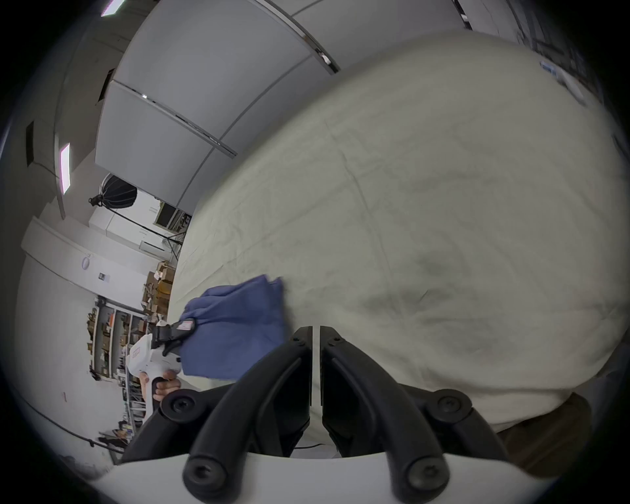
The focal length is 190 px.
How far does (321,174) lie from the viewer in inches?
13.83

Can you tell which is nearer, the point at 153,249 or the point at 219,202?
the point at 219,202

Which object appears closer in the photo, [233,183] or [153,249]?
[233,183]

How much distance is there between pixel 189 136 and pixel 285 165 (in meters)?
1.304

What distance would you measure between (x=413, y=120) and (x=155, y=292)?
4.169 meters

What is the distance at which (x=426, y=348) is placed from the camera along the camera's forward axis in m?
0.157

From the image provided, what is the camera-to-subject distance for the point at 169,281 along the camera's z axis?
122.94 inches

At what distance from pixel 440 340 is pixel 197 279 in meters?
0.728

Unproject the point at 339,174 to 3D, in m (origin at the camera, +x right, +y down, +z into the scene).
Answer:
(0.045, -0.141, 0.318)

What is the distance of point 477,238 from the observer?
0.506ft

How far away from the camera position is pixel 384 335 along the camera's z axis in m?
0.190

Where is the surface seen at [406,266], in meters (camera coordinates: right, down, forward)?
(0.107, 0.017, 0.201)

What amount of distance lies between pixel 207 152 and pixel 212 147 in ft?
0.231

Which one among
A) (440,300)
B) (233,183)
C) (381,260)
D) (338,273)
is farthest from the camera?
(233,183)

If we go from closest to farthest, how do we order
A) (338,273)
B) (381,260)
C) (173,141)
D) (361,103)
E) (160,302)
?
(381,260) < (338,273) < (361,103) < (173,141) < (160,302)

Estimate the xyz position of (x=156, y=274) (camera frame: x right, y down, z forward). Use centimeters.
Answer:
(-376.9, 51.4, 337.4)

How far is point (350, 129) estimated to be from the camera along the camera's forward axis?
13.68 inches

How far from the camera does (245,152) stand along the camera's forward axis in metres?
0.841

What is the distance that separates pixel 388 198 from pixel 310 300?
18.5cm

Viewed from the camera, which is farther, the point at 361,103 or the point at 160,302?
the point at 160,302

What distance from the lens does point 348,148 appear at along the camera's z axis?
1.080ft

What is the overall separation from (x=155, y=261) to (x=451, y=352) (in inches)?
262.43

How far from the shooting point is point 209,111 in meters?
0.958
